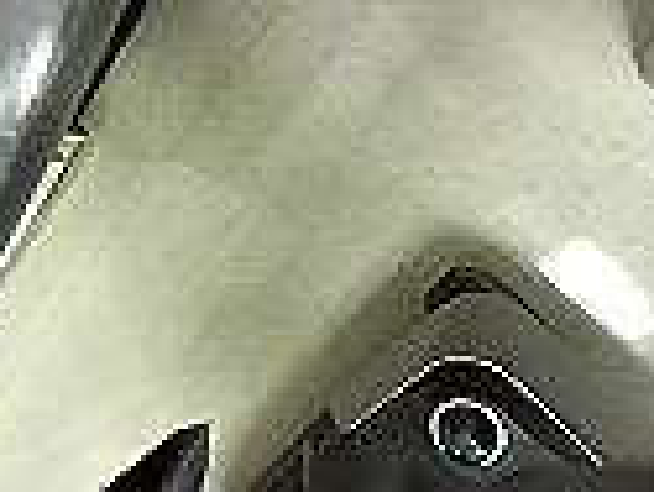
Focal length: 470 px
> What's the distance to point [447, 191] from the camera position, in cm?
63.6cm
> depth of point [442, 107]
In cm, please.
63.0cm
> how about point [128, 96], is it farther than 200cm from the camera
nope
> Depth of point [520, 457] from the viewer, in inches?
14.6in
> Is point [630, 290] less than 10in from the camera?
nope
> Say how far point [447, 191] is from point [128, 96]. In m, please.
0.573m
